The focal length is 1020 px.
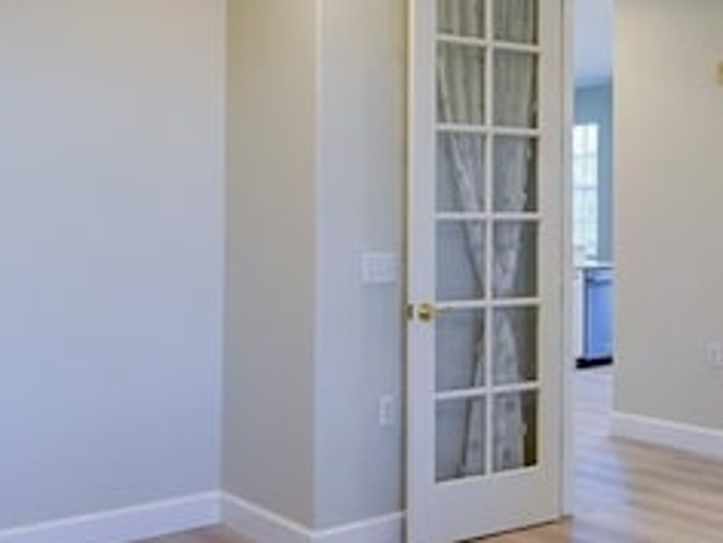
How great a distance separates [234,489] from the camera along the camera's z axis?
4331 mm

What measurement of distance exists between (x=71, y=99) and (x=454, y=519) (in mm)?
2217

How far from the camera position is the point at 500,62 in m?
4.23

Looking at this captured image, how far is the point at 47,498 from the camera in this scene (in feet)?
13.1

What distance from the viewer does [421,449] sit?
3.99m

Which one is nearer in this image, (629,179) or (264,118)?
(264,118)

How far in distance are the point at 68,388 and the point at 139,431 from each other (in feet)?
1.15

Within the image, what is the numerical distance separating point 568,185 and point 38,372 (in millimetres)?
2300

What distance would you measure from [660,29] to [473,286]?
2481mm

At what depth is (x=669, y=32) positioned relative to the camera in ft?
18.7

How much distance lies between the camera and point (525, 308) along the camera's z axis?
14.3 ft

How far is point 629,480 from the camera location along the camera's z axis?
506cm

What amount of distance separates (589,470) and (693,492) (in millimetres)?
598

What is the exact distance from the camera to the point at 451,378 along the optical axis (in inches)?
165

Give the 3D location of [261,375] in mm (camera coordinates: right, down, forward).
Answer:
(-392, 406, 4153)

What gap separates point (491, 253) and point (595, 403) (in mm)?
3249

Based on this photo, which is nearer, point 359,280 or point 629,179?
point 359,280

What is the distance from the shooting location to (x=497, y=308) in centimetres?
426

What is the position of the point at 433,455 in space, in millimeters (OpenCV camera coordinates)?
(289, 710, 4062)

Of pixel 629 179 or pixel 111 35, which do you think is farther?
pixel 629 179

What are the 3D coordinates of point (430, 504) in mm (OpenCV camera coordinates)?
(274, 889, 4026)
